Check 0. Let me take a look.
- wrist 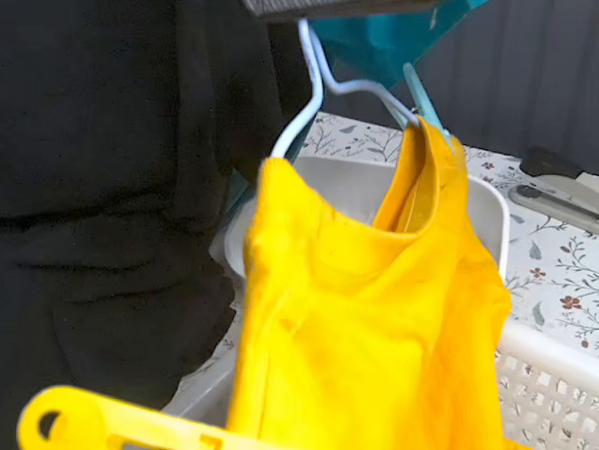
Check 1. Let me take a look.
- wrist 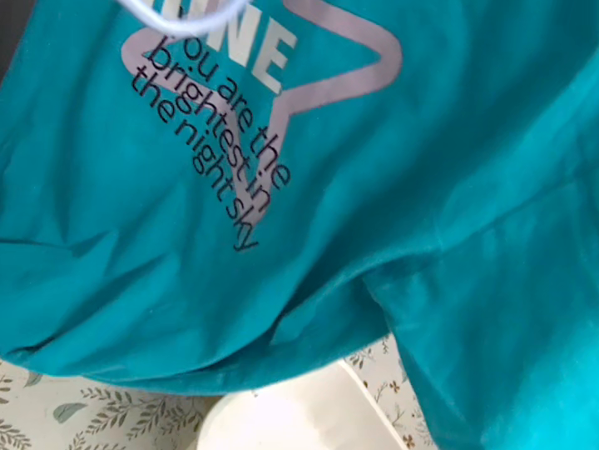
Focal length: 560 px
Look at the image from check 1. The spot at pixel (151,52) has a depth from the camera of 14 inches.
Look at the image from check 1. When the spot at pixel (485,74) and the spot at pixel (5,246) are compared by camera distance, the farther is the spot at pixel (5,246).
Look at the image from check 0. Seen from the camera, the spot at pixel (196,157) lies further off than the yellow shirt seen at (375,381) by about 8 inches.
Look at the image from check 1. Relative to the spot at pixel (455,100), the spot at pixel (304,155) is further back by 2 inches.
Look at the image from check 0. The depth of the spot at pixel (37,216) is 17 inches.
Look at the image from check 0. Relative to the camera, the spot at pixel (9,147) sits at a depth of 15 inches.
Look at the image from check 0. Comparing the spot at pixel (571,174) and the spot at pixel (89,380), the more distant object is the spot at pixel (571,174).
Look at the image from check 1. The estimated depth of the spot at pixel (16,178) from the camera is 16 inches.
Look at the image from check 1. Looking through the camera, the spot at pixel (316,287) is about 12 inches away.
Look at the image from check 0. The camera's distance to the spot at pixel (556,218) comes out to 25 inches.
